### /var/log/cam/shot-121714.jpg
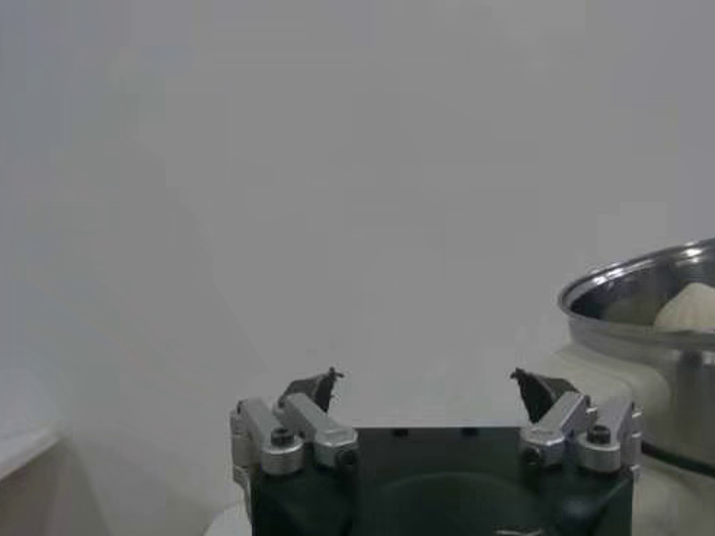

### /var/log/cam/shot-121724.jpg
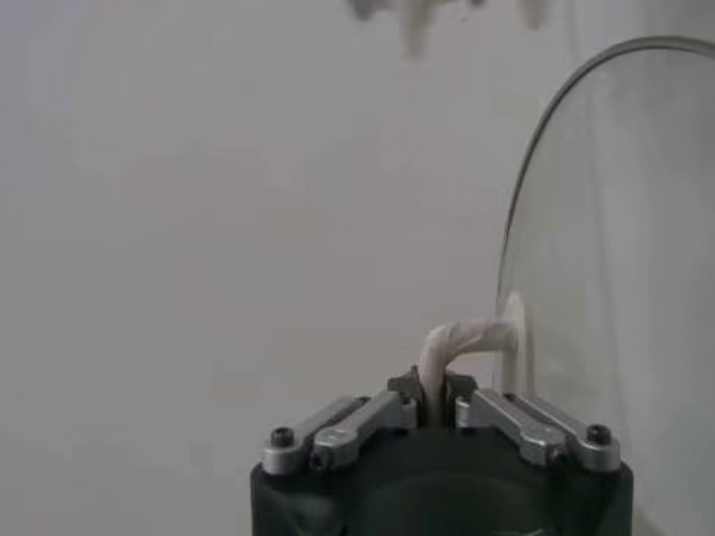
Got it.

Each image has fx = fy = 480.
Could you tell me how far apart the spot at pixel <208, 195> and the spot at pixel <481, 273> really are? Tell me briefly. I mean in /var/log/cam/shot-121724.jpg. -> Close to 33.9 centimeters.
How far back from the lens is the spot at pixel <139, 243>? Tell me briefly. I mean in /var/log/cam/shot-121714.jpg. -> That's 63.0 centimeters.
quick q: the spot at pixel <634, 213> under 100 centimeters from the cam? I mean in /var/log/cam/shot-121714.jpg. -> Yes
